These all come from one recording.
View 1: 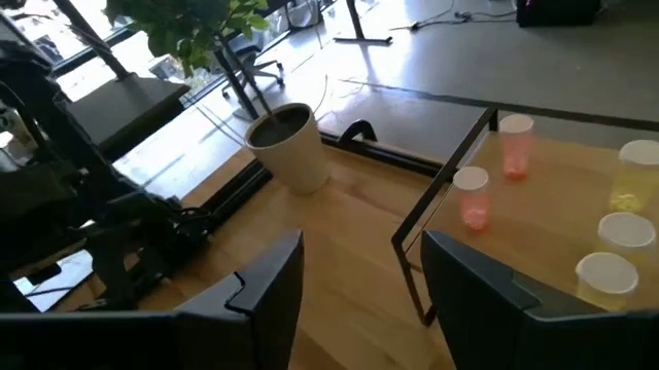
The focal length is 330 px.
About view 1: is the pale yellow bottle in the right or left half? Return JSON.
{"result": "right"}
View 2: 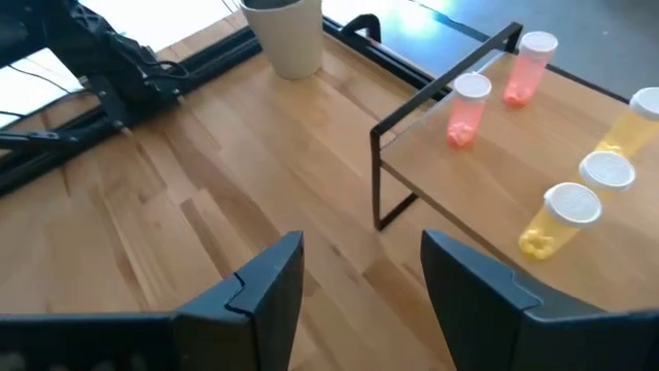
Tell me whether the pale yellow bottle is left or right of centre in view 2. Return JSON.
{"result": "right"}
